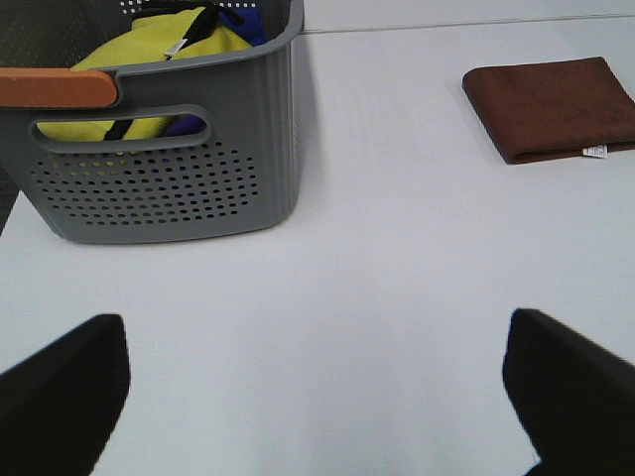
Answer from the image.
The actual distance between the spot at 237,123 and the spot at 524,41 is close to 456 millimeters.
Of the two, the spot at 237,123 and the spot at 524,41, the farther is the spot at 524,41.
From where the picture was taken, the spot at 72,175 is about 359 millimeters away.
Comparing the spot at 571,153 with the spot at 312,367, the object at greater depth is the spot at 571,153.
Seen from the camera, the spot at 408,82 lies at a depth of 578 millimeters.
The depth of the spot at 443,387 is 350 millimeters.
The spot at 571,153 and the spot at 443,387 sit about 288 millimeters from each other.
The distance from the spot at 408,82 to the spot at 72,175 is 382 millimeters.
